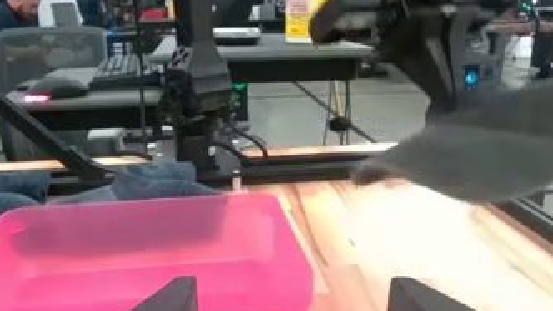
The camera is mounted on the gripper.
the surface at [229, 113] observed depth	0.767 meters
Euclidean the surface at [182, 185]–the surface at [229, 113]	0.218 meters
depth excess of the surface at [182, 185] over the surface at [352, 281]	0.079 meters
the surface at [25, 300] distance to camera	0.452 meters
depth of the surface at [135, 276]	0.497 meters
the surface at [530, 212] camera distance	0.617 meters
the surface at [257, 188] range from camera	0.744 meters
